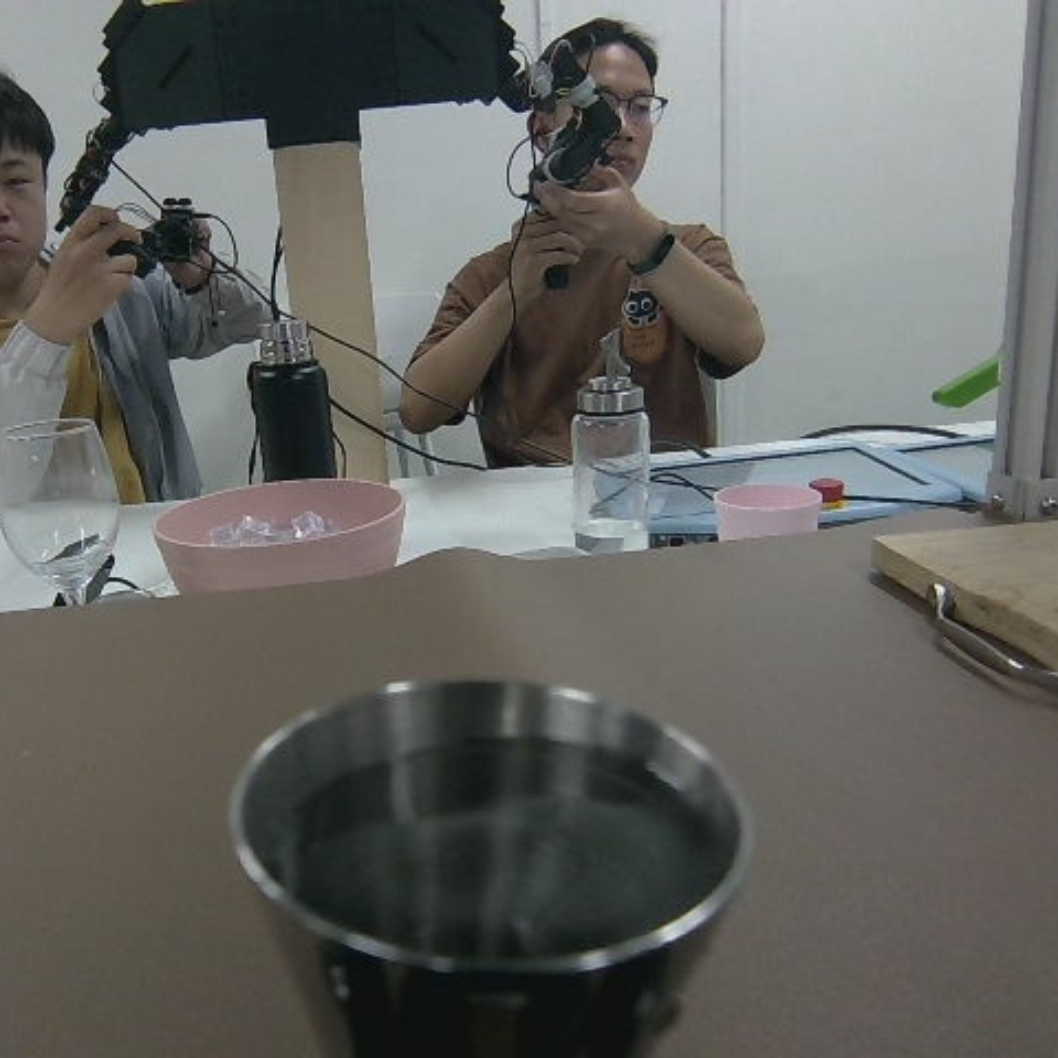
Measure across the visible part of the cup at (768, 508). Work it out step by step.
Real size ≈ 7.2 cm
Opposite edges: (717, 513), (820, 504)
Apparent size = √((820 - 717)² + (513 - 504)²) = 103 px
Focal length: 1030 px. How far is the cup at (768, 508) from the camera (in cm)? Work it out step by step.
Depth = focal length × real size / apparent size = 1030 × 7.2 / 103 = 72.0 cm
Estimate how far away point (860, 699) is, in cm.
39.9
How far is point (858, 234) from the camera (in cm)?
245.7
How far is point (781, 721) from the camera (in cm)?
38.7
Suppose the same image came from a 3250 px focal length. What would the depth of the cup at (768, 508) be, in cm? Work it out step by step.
Depth = focal length × real size / apparent size = 3250 × 7.2 / 103 = 227.2 cm
